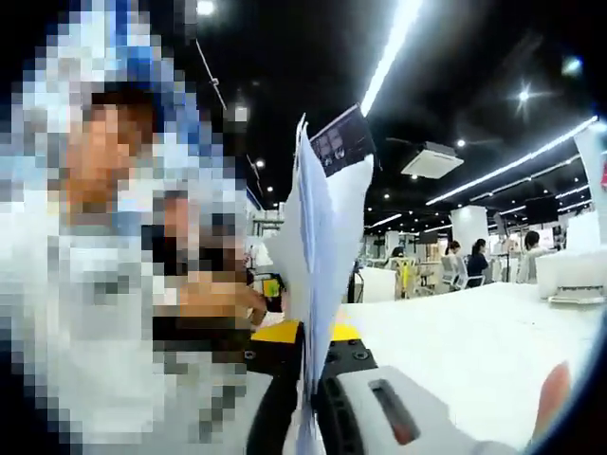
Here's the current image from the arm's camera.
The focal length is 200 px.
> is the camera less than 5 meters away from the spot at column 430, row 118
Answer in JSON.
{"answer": true}
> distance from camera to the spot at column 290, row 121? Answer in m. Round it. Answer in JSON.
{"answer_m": 2.73}
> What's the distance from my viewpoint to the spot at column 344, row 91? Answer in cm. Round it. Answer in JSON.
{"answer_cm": 206}
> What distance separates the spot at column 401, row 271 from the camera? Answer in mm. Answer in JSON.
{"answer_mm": 2388}
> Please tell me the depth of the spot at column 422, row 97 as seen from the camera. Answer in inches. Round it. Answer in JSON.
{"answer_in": 73}
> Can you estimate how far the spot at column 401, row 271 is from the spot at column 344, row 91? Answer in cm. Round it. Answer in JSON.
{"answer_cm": 247}
